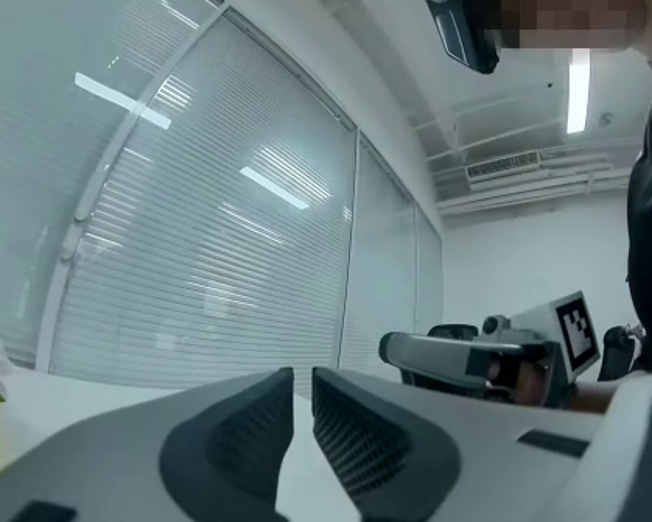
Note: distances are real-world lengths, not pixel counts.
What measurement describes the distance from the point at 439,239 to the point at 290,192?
2458 mm

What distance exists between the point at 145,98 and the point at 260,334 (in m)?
0.862

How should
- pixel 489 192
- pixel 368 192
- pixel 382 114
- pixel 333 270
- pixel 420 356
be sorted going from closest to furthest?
pixel 420 356 < pixel 333 270 < pixel 368 192 < pixel 382 114 < pixel 489 192

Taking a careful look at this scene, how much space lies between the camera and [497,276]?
97.63 inches

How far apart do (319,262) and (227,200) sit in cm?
48.7

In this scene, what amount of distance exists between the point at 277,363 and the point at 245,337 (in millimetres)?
181

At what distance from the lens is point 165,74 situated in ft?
1.744

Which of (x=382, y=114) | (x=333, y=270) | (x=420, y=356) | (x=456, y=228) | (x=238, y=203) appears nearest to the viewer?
(x=420, y=356)

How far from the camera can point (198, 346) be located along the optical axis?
613 mm

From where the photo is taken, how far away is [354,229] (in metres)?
1.276

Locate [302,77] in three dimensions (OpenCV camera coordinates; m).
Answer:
(-0.108, -1.032, 1.099)

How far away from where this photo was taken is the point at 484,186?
2385 mm

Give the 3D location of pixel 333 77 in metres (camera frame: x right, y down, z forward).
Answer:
(0.079, -1.216, 1.311)

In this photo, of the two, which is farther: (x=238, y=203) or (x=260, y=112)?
(x=260, y=112)

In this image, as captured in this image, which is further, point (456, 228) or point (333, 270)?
point (456, 228)

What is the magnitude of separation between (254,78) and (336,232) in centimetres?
83.1

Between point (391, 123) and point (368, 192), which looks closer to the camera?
point (368, 192)

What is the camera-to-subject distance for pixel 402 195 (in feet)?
6.454

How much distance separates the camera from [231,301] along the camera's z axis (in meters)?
0.712

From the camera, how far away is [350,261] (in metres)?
1.230

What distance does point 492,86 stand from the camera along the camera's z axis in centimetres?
174.4

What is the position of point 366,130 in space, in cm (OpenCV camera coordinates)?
(30.4, -92.8, 153.5)

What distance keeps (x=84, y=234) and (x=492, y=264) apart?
3366 mm
